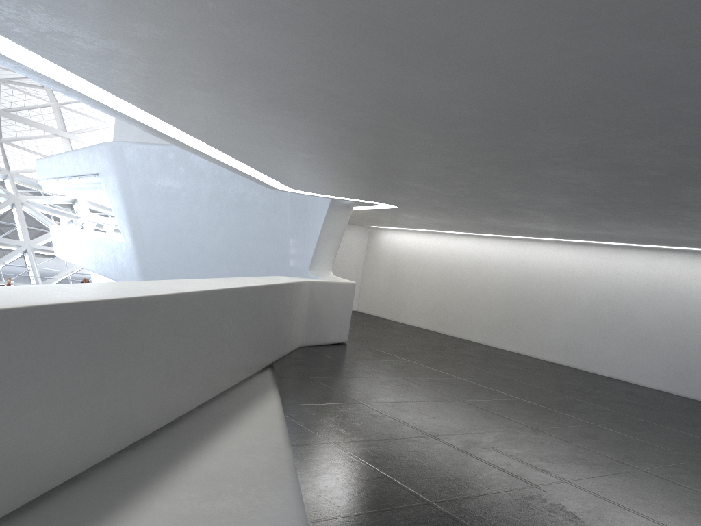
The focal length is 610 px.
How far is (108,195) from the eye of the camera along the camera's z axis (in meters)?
26.6

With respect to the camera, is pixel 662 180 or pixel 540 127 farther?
pixel 662 180

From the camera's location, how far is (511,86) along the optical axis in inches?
187

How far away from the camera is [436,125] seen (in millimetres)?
6292

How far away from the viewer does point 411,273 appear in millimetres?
25060

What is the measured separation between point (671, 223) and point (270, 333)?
26.3 ft

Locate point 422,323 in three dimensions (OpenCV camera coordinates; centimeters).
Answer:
(288, 241, 2419)

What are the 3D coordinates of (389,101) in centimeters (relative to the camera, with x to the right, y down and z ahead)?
(36, -148, 557)

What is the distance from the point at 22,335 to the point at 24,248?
155 ft

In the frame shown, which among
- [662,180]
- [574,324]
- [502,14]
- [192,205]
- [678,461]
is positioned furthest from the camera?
[192,205]

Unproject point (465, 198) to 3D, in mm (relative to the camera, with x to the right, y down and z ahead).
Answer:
(2337, -1310, 12298)

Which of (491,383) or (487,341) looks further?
(487,341)

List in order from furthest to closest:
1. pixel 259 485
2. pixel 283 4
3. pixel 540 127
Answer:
pixel 259 485, pixel 540 127, pixel 283 4

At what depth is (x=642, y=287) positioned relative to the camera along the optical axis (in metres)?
17.3

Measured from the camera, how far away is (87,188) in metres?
30.6

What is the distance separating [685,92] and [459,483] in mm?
4723

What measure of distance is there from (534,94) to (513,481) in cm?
471

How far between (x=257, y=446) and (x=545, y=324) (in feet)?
46.7

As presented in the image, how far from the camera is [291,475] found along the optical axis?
22.1 feet

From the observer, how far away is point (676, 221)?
36.8 feet

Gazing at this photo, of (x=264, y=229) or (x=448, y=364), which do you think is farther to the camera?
(x=264, y=229)

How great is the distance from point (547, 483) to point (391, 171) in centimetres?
507

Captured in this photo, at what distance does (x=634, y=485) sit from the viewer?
786cm
